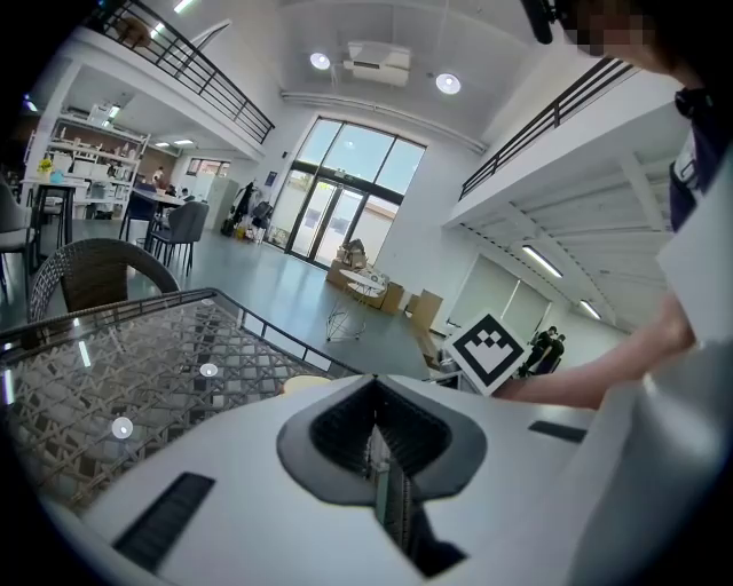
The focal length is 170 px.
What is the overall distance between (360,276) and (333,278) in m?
2.064

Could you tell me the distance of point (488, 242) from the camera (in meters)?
3.881

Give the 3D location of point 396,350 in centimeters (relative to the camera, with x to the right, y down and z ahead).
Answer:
(35.4, 74.0, 210.8)

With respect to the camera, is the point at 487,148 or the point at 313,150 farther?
the point at 313,150

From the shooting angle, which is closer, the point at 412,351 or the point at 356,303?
the point at 412,351

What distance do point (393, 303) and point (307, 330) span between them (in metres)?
2.079

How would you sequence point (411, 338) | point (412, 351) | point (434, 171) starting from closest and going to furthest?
point (412, 351), point (411, 338), point (434, 171)

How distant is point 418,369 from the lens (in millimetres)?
1899

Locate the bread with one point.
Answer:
(304, 385)

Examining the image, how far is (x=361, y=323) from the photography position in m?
2.444

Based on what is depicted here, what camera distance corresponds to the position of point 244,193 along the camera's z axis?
11.292 ft

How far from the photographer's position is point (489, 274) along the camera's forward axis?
4.042m

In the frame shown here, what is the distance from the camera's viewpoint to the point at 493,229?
3.182 metres

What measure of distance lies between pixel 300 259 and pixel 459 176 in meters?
4.786

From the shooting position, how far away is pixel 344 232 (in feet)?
14.556

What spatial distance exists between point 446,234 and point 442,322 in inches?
90.07

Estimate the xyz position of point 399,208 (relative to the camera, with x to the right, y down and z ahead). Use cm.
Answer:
(74.6, -205.8, 398.4)

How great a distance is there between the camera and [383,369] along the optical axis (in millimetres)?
1619
